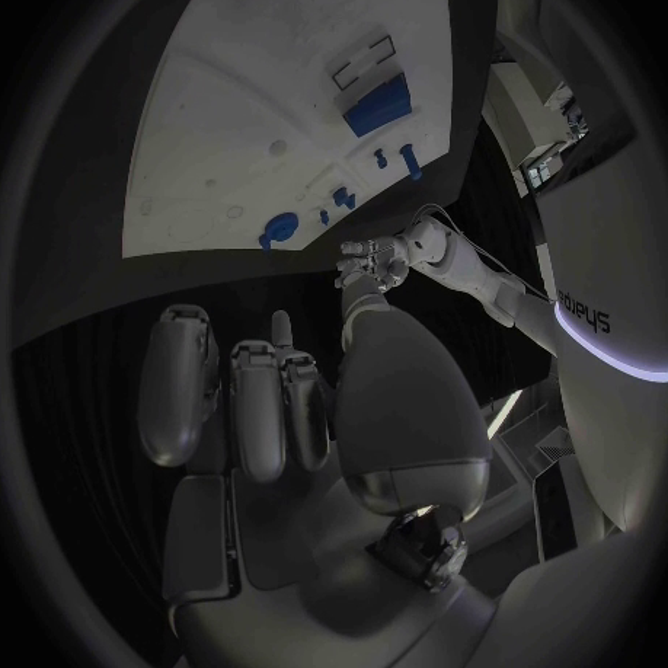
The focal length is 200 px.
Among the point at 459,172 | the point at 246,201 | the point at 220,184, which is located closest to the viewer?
the point at 220,184

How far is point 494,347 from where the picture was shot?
1.139 metres

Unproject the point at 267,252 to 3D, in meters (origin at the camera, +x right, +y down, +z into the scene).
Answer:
(-0.149, -0.145, 0.405)

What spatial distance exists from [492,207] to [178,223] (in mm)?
1569

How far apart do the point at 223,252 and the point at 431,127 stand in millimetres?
379

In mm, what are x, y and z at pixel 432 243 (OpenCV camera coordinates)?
(211, -152, 368)

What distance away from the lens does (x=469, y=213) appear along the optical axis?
1051 mm

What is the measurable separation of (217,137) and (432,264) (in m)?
0.448

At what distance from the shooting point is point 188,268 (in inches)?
11.31

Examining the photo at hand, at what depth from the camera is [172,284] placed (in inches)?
11.67

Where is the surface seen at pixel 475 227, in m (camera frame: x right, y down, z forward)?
(0.968, -0.575, 1.059)

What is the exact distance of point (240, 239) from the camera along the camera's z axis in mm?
298

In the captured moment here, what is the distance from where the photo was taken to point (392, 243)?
0.385 meters

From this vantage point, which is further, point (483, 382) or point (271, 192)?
point (483, 382)

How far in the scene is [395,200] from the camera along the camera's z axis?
42.3cm

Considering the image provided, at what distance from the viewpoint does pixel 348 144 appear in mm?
201

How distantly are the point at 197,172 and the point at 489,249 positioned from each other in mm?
1529

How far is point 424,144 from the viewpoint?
0.235m

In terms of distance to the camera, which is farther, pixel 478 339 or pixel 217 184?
pixel 478 339

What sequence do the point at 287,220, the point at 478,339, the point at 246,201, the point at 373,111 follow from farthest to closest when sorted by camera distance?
the point at 478,339
the point at 287,220
the point at 246,201
the point at 373,111

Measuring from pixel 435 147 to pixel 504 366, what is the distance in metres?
1.439

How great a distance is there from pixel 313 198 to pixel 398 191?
217 mm

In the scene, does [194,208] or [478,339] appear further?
[478,339]
